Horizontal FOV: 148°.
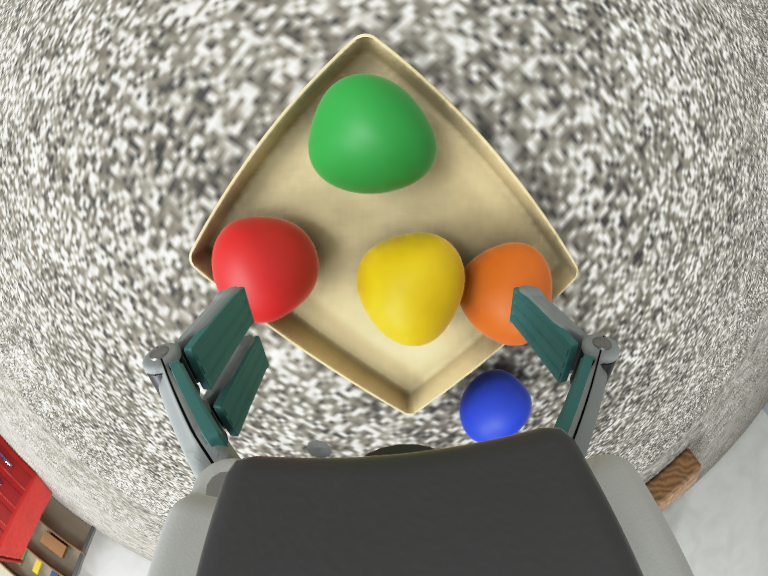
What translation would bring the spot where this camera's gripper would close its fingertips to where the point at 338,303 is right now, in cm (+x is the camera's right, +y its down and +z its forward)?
(-4.1, 0.1, 13.1)

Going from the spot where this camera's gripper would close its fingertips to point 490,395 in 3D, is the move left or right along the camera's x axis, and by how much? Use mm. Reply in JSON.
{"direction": "right", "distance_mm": 104}

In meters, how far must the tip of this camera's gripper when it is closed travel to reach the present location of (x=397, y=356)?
0.169

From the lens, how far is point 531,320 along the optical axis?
114 millimetres

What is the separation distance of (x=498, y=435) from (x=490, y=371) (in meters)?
0.069

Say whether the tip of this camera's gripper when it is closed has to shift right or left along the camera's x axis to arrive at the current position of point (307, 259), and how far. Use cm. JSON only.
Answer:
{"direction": "left", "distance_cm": 5.2}

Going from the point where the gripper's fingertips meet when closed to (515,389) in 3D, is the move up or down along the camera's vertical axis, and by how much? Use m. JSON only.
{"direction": "down", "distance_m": 0.087}

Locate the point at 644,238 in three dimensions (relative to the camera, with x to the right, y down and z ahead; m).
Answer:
(0.303, -0.057, 0.249)

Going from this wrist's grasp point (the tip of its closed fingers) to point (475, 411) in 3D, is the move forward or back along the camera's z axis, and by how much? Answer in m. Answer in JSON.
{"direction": "forward", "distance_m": 0.134}

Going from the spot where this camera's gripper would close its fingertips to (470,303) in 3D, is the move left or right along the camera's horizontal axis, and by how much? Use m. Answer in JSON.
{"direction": "right", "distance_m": 0.063}

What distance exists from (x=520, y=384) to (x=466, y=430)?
2.87 inches

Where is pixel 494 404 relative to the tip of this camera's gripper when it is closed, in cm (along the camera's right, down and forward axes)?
(10.6, 9.9, 12.6)

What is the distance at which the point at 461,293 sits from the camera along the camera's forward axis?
20.1 cm

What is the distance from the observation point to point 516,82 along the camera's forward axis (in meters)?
0.187

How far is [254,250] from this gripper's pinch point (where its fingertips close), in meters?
0.097

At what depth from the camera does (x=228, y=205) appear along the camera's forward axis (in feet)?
0.686

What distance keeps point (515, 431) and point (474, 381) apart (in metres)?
0.070

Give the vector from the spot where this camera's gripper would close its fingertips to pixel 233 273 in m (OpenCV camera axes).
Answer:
(-0.094, -0.022, 0.037)

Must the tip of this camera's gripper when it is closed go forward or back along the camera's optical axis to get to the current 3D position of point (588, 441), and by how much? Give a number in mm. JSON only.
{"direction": "back", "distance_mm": 75}

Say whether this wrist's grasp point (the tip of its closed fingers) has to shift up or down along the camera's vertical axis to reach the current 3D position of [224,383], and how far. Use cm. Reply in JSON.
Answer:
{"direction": "down", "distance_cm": 2.4}
